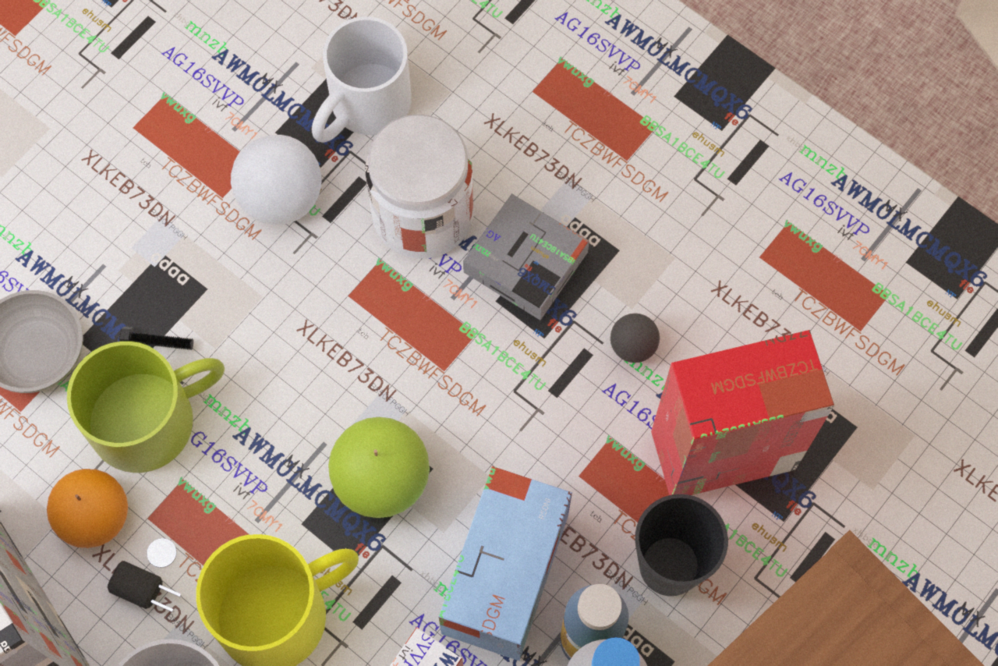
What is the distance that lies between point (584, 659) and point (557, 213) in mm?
429

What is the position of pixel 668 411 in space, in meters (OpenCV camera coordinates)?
(0.125, 0.058, 1.335)

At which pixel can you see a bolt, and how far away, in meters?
(155, 339), 1.452 meters

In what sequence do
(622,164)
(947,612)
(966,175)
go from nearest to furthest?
(947,612)
(622,164)
(966,175)

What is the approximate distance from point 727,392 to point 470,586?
0.238m

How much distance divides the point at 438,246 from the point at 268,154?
0.508 ft

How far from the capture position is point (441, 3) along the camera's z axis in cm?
156.9

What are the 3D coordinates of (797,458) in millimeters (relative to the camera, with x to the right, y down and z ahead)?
(230, 97, 1393)

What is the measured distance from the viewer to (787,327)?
1.470 meters

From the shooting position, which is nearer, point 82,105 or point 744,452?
point 744,452

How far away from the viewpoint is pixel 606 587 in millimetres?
1260

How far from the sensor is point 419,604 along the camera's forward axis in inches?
54.87

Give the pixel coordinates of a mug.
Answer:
(136,404)

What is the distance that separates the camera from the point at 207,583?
52.00 inches

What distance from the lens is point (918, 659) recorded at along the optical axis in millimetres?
796

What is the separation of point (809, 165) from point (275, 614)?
1.892 ft

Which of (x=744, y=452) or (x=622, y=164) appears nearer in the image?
(x=744, y=452)

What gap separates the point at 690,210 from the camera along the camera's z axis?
4.936 feet

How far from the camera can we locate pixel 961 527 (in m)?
1.415
